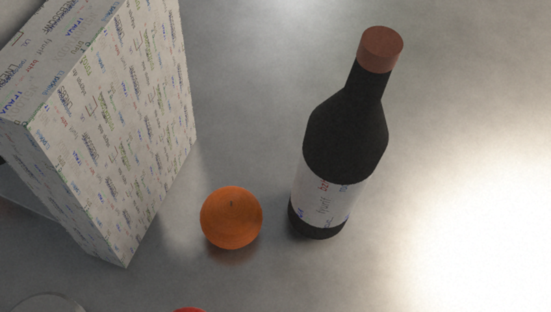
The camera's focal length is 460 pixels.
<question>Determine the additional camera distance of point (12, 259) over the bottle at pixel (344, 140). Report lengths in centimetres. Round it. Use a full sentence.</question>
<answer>The depth of point (12, 259) exceeds that of the bottle at pixel (344, 140) by 14 cm.</answer>
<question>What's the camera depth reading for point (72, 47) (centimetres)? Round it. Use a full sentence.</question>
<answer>The distance from the camera to point (72, 47) is 31 cm.</answer>
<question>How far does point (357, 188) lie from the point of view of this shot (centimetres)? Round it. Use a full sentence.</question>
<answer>Measured from the camera, point (357, 188) is 45 cm away.</answer>
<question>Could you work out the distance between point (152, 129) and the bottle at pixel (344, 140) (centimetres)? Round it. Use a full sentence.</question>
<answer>In the real scene, point (152, 129) and the bottle at pixel (344, 140) are separated by 20 cm, point to point.</answer>
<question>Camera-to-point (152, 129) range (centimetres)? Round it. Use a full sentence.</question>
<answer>The depth of point (152, 129) is 47 cm.</answer>
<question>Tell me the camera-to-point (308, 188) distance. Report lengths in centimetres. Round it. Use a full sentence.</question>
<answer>The camera sees point (308, 188) at a depth of 47 cm.</answer>
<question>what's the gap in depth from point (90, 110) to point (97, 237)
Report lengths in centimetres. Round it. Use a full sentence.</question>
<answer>Along the optical axis, point (97, 237) is offset behind point (90, 110) by 11 cm.</answer>
